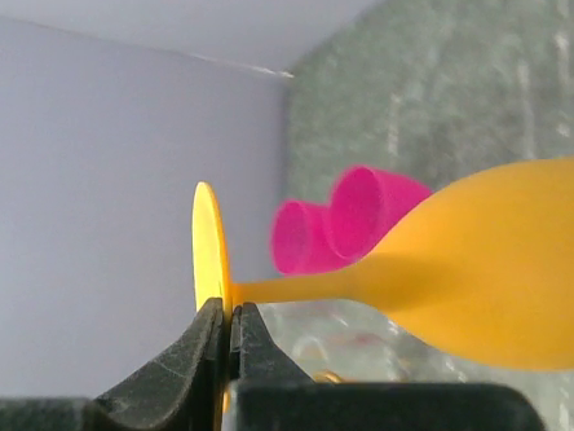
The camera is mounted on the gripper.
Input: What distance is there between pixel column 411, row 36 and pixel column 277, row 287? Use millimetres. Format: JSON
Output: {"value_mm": 581}
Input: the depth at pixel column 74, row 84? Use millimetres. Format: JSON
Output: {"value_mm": 781}
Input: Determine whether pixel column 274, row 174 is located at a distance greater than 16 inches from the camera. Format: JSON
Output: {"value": true}
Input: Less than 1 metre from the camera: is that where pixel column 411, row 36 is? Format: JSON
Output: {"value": true}
